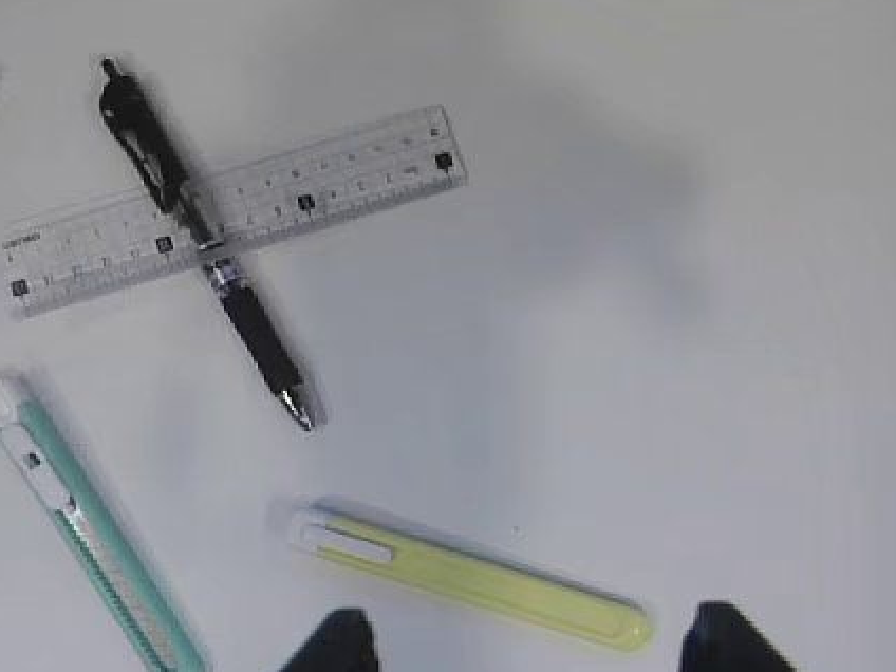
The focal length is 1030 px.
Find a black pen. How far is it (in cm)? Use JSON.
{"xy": [127, 110], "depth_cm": 36.0}
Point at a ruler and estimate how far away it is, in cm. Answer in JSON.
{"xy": [94, 248], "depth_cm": 35.6}
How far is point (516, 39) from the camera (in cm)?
36.1
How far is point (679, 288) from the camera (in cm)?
35.8
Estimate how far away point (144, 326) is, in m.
0.369
